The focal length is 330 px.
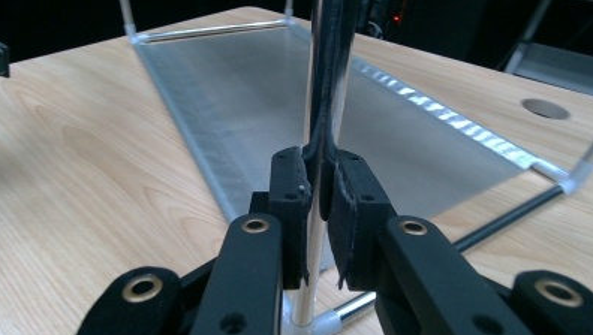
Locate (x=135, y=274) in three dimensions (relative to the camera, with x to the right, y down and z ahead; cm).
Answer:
(-3.0, 2.0, 6.0)

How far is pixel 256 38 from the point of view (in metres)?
0.518

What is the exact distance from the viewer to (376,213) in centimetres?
7.6

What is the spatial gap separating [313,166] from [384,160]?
205mm

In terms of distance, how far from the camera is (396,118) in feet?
1.128

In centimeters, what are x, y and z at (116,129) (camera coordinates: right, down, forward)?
(-16.9, -3.6, 30.0)

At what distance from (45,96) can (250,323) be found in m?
0.405

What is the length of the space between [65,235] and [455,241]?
254 millimetres

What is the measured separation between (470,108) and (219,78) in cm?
29.7

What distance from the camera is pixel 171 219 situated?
0.722 feet

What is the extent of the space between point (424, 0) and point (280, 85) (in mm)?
1519

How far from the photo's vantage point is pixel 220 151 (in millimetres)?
281

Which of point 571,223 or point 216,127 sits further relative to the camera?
point 216,127

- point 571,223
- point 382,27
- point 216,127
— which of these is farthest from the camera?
point 382,27

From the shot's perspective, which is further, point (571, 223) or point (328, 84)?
point (571, 223)

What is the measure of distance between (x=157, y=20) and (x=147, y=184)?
1218 millimetres

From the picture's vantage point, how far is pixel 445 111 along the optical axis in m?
0.356

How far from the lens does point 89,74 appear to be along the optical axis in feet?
1.269

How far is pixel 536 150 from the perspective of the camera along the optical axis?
316mm

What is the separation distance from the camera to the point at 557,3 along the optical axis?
4.573 feet

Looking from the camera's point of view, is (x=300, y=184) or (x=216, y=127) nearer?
(x=300, y=184)

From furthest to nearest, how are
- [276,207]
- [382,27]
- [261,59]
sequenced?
[382,27], [261,59], [276,207]

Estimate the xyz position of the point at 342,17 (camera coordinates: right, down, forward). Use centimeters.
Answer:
(1.0, -3.4, 7.3)
